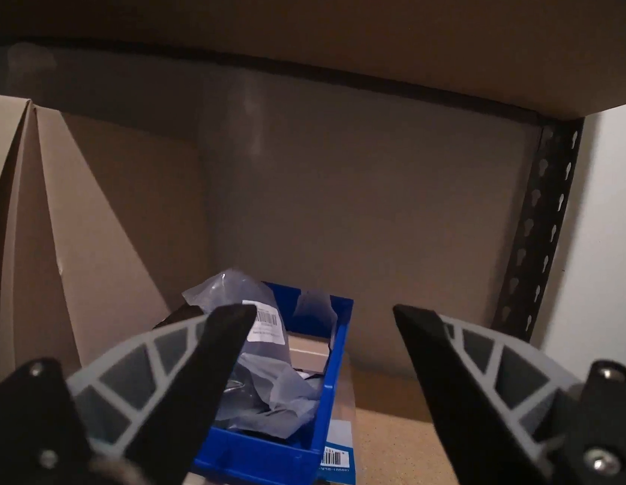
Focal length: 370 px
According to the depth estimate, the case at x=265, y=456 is 19.8 cm from the camera.
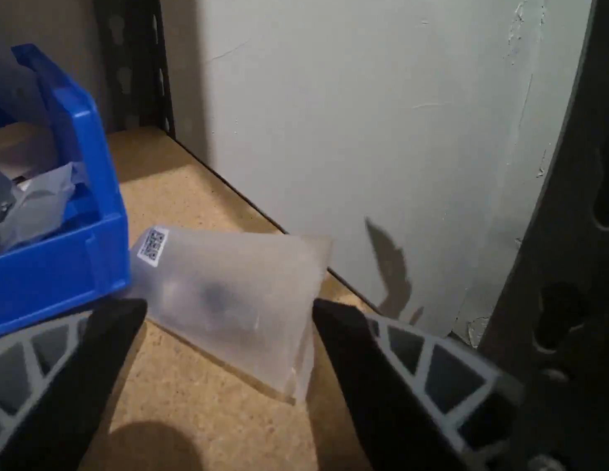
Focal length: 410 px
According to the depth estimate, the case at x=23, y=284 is 11.4 cm from the camera.
